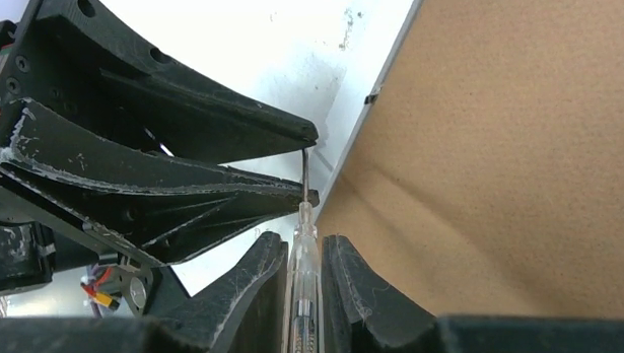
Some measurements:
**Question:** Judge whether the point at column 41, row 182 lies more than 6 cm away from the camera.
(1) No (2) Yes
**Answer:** (2)

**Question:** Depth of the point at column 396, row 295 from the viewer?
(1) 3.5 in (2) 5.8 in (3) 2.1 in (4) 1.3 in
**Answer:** (1)

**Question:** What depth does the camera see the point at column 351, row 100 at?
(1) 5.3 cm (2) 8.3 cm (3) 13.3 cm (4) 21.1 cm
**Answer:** (4)

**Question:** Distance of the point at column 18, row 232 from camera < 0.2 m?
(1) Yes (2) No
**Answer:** (2)

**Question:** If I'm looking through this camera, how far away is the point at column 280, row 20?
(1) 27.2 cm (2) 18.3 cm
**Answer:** (1)

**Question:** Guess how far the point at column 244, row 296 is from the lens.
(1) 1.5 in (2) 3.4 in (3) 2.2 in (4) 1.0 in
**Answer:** (2)

